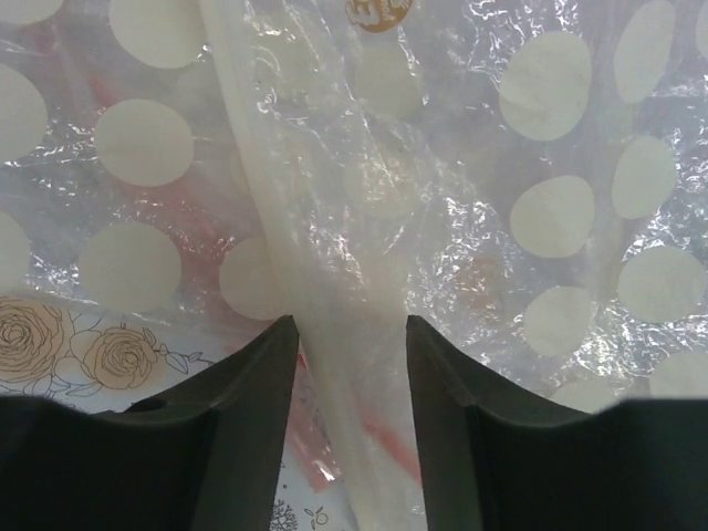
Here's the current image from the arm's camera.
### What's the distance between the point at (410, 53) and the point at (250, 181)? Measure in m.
around 0.083 metres

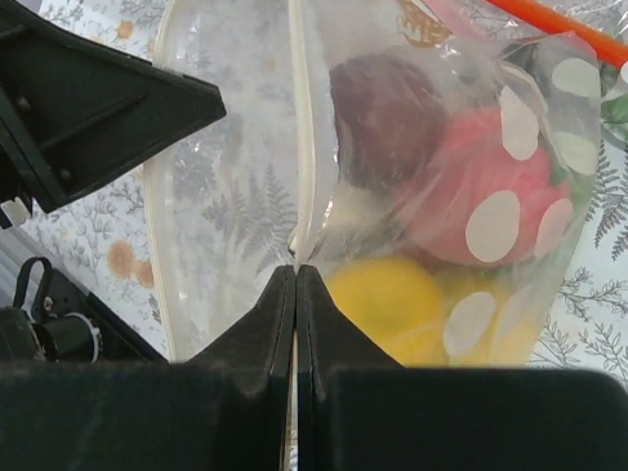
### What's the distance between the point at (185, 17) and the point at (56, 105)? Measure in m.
around 0.061 metres

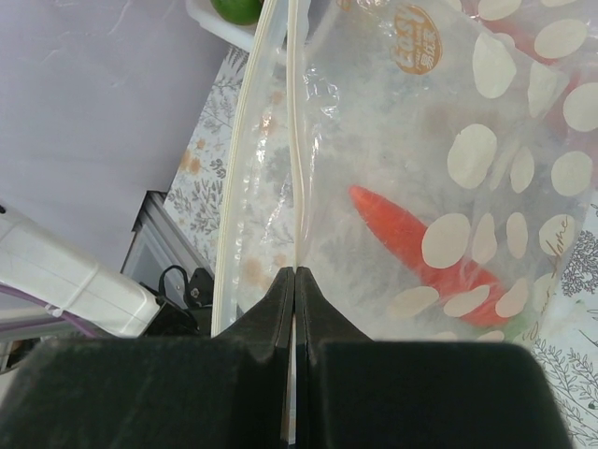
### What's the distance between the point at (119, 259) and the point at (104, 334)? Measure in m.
around 0.407 metres

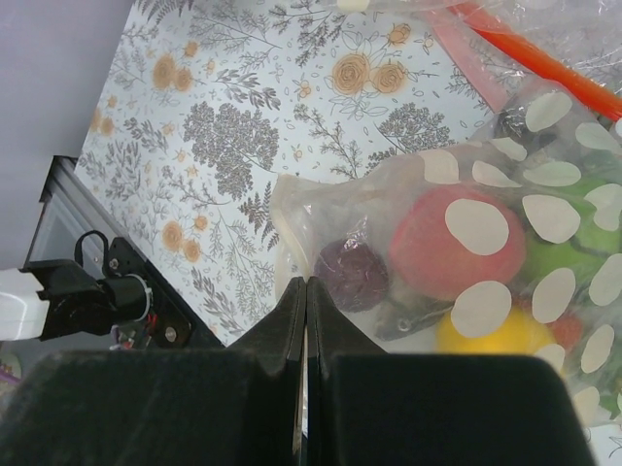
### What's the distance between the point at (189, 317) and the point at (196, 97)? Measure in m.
around 0.280 metres

